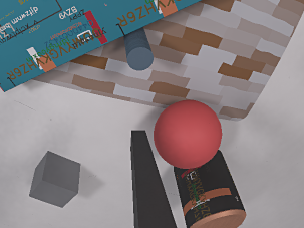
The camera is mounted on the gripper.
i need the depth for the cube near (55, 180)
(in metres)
0.305 m
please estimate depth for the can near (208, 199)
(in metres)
0.296 m
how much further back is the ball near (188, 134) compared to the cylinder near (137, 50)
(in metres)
0.053 m
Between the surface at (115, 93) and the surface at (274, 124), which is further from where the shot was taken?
The surface at (274, 124)
